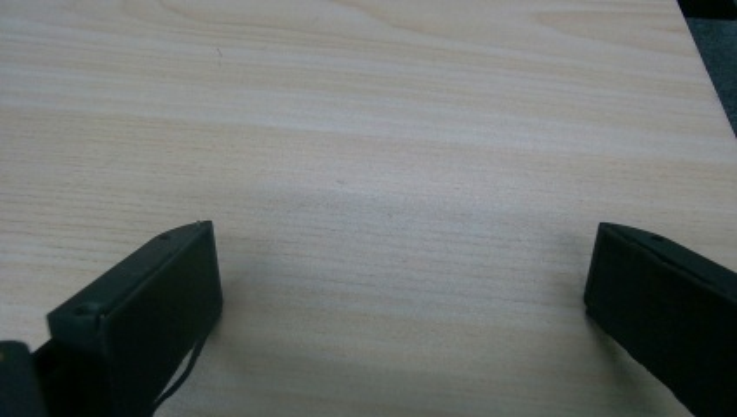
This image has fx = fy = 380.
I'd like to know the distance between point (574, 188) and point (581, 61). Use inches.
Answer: 2.5 in
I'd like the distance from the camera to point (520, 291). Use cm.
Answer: 11.1 cm
